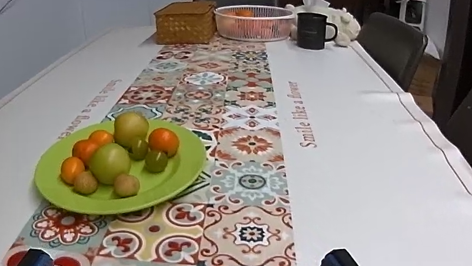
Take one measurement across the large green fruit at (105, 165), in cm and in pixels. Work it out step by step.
Actual span ≈ 4.8 cm
Edge pixels: (93, 175), (125, 150)
Span in pixels = sqrt((125 - 93)^2 + (175 - 150)^2) = 41 px
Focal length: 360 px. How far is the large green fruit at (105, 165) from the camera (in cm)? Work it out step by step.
Depth = focal length * actual span / span in pixels = 360 * 4.8 / 41 = 42.1 cm
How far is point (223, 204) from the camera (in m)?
0.40
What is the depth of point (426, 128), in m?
0.53
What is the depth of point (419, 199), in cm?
37.7
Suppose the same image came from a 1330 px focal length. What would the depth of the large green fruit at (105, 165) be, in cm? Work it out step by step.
Depth = focal length * actual span / span in pixels = 1330 * 4.8 / 41 = 155.7 cm
